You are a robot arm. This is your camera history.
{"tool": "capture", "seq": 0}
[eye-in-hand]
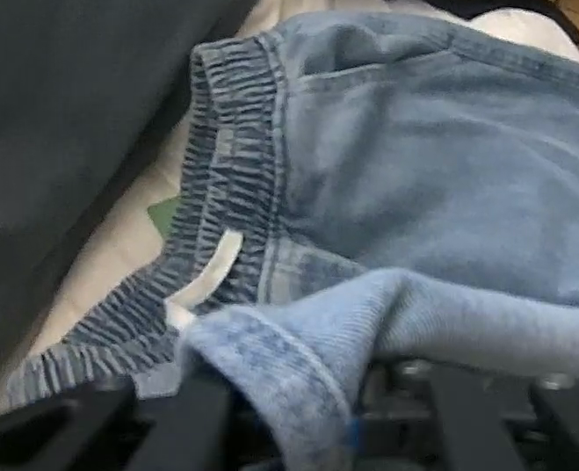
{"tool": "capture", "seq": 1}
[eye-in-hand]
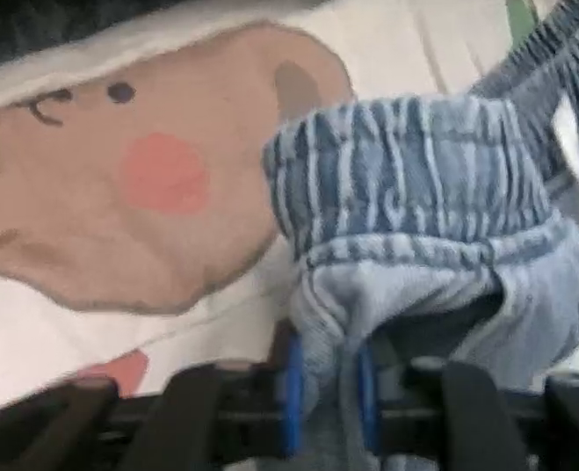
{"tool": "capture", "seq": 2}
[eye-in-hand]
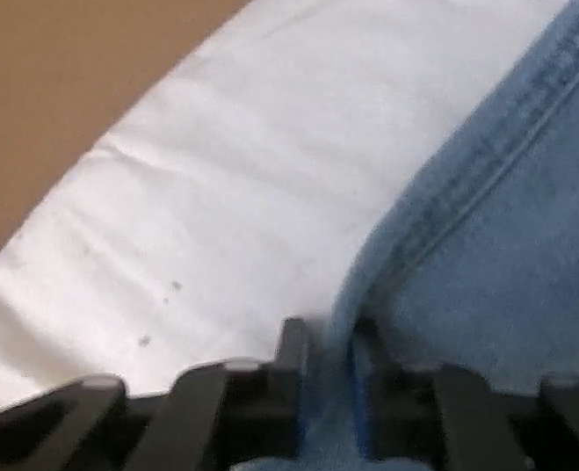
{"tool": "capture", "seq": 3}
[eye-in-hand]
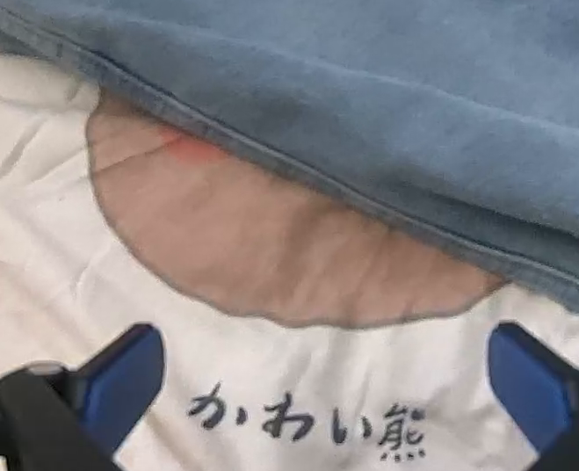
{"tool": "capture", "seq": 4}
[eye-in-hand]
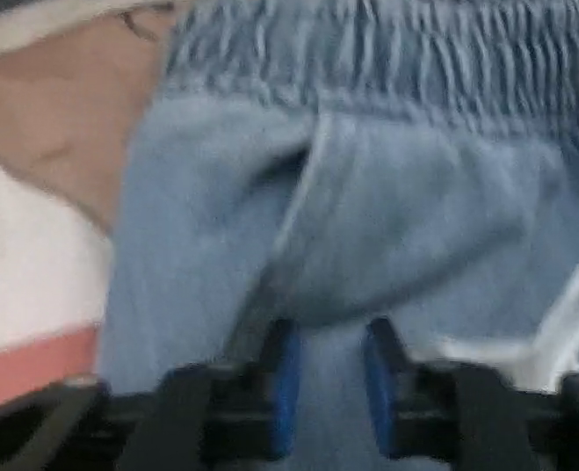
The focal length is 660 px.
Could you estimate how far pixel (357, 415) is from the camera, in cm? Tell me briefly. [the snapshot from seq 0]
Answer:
About 10.7 centimeters.
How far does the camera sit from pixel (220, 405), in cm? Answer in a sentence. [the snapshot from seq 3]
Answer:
It's 25.9 centimeters away.
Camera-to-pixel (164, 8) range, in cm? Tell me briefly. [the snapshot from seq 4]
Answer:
21.3 centimeters from the camera.
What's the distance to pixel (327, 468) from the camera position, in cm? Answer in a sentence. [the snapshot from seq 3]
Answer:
Its depth is about 26.0 centimeters.
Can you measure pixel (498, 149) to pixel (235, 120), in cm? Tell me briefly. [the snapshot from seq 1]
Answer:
Somewhere around 14.7 centimeters.
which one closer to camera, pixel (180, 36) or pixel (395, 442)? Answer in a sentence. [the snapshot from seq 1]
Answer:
Pixel (395, 442) is in front.
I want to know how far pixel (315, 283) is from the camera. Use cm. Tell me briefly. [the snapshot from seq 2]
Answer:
About 16.4 centimeters.
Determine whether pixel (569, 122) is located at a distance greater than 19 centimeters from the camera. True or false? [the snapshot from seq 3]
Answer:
true
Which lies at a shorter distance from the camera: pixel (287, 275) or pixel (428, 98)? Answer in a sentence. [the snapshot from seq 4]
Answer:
Pixel (287, 275) is closer.
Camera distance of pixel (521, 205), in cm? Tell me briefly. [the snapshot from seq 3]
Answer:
26.7 centimeters.
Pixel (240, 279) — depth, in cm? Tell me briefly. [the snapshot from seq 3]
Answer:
Maybe 27.0 centimeters.
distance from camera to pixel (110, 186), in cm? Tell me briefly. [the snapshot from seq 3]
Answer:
Looks like 27.4 centimeters.
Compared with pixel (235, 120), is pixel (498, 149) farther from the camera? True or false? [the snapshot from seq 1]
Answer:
false
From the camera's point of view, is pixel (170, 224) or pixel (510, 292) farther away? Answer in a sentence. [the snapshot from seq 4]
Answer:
Pixel (510, 292) is the farther one.
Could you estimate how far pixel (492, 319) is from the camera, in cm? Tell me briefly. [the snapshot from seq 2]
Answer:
14.7 centimeters from the camera.
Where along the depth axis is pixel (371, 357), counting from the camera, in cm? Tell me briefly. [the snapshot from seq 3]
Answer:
Looks like 26.7 centimeters.
